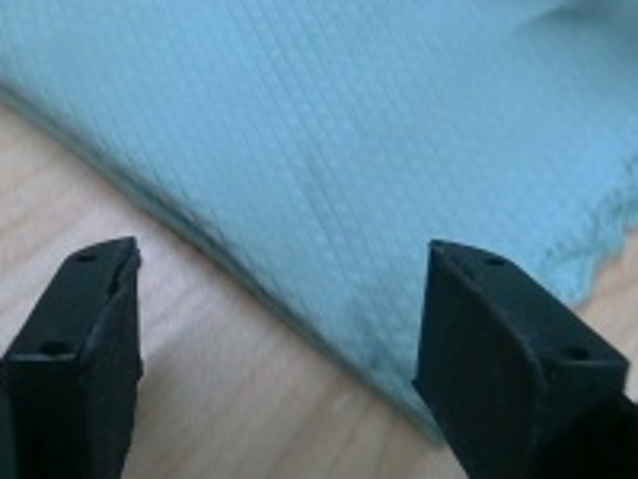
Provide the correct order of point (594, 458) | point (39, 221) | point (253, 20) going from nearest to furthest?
point (594, 458)
point (39, 221)
point (253, 20)

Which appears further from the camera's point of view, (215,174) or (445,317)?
(215,174)

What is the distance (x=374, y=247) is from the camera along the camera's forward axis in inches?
4.88

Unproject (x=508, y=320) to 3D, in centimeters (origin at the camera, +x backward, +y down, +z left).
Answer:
(-7.7, 0.9, -2.0)

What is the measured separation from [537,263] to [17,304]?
9.0 cm

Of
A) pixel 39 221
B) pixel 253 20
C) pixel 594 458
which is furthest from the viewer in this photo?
pixel 253 20

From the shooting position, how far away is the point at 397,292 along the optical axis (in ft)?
0.383

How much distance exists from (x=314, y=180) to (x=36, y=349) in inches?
2.86

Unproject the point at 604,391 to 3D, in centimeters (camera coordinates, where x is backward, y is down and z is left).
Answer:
(-7.1, 1.5, -2.7)

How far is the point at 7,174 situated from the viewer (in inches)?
4.86

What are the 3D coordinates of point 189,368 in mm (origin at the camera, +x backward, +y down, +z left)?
(-111, 21, 21)

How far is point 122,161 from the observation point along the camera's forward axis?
0.123 m

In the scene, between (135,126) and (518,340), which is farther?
(135,126)

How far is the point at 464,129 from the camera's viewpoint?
140 millimetres

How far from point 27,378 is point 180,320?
0.050 m

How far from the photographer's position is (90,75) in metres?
0.129

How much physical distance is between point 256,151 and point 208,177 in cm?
1.1

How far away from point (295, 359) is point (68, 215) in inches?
1.91

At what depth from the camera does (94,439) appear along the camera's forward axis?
0.225 feet

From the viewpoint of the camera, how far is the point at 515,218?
5.15 inches

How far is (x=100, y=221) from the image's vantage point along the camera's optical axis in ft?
0.399

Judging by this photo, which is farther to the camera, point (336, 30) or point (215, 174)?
point (336, 30)

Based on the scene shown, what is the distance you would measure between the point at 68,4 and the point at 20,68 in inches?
0.71
